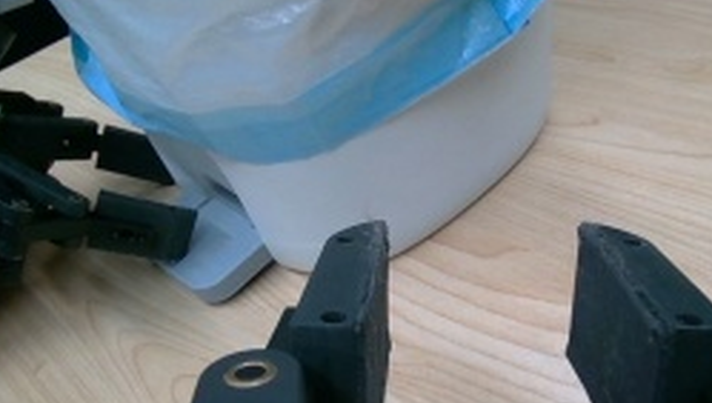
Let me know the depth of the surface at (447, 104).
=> 23.7 cm, roughly.
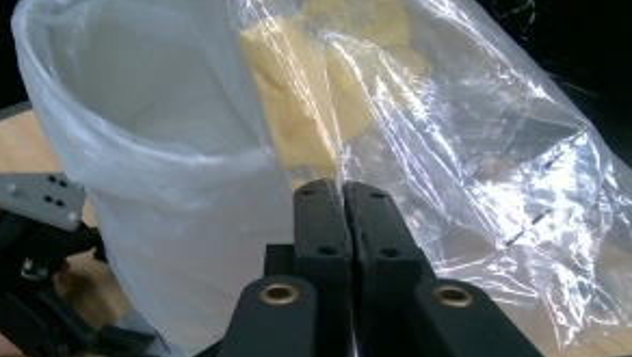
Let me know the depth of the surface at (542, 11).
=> 177.2 cm, roughly.
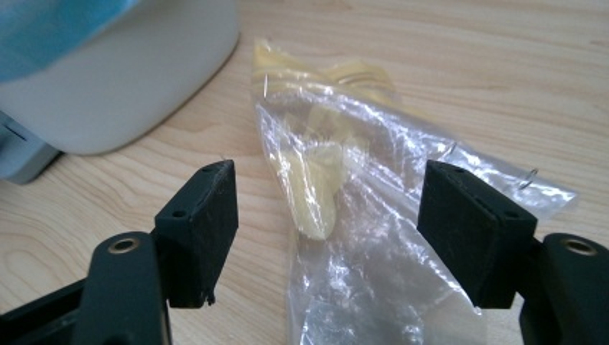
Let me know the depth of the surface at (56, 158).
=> 21.5 cm, roughly.
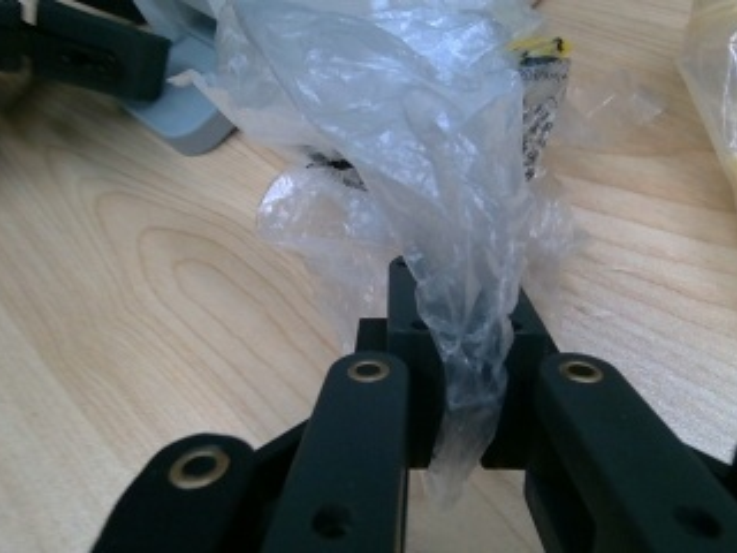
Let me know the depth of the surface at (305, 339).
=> 13.9 cm, roughly.
